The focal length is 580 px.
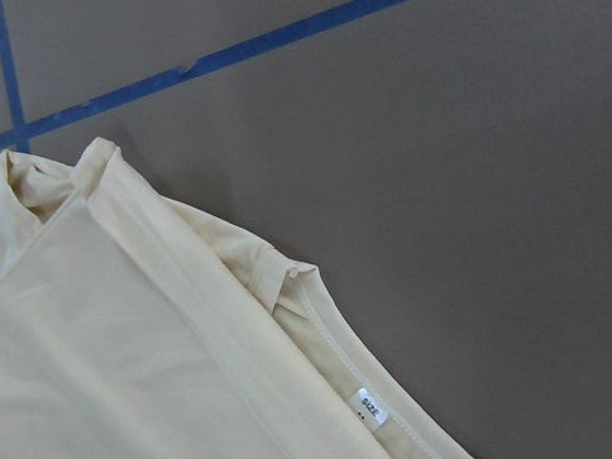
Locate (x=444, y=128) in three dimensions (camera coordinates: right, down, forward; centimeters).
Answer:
(6.9, -5.0, 28.9)

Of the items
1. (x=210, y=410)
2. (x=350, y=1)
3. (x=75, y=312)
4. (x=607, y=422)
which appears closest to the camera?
(x=607, y=422)

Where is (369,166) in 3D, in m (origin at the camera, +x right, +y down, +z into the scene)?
(0.033, -0.033, 0.302)

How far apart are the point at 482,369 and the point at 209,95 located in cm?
20.8

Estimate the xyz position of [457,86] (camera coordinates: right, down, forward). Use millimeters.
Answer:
(75, -71, 288)

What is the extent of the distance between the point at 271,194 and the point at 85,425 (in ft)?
0.61

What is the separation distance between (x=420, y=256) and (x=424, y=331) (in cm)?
3.8

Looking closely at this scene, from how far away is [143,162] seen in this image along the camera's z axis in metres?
0.35

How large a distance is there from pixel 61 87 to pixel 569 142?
0.30 meters

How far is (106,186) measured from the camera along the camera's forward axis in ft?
1.12

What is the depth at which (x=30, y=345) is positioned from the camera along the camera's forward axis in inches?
14.69

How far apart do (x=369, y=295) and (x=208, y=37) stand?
17.1cm

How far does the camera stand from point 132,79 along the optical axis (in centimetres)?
35.2

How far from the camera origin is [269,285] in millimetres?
312

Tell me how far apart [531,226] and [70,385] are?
286 mm

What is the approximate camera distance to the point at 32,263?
1.205 ft

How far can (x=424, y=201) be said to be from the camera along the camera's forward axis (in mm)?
292

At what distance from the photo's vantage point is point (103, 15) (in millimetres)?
362

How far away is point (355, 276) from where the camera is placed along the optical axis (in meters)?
0.30

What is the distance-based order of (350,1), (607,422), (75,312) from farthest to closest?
(75,312)
(350,1)
(607,422)

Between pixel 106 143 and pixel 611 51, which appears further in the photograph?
pixel 106 143

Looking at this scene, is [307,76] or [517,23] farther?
[307,76]

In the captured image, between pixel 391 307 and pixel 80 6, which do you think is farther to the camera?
pixel 80 6
